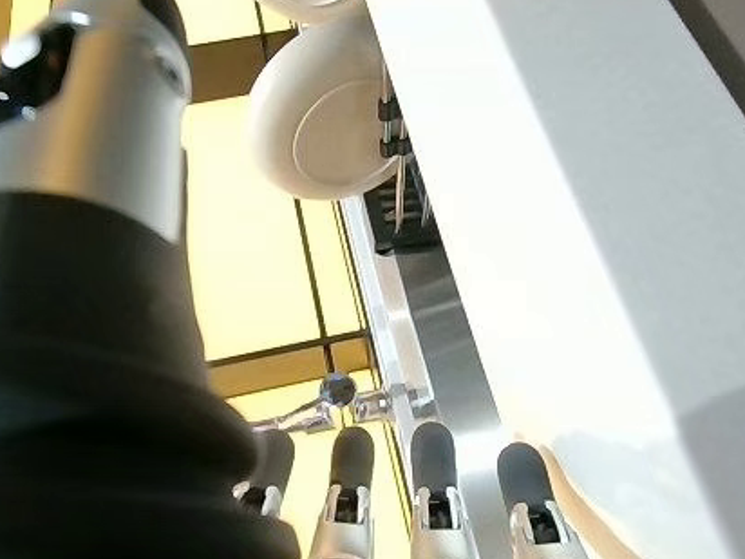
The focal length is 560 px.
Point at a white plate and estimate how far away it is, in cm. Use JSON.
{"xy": [315, 131], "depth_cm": 49.1}
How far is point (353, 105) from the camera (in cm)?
48.2
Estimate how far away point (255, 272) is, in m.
0.85
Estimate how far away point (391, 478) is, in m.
0.71
